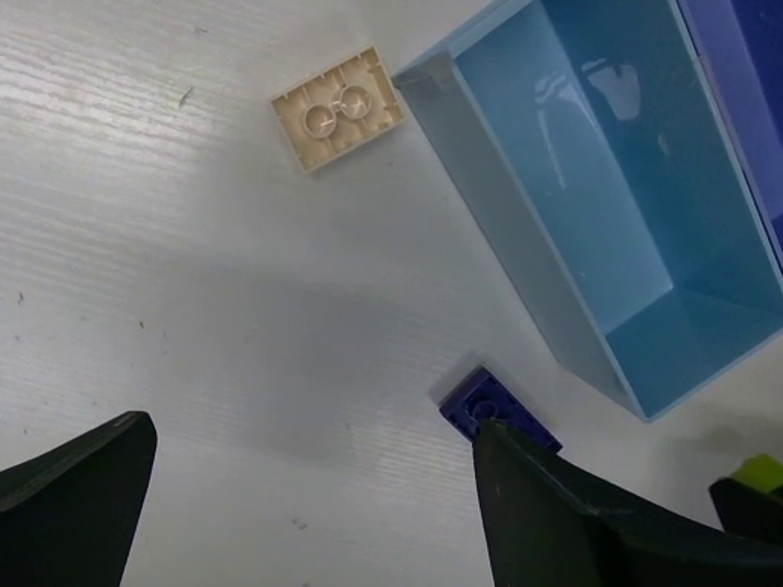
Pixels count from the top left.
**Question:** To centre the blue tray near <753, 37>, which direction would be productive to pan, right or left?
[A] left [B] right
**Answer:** B

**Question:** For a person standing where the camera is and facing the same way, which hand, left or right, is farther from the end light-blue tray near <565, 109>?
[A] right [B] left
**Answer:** B

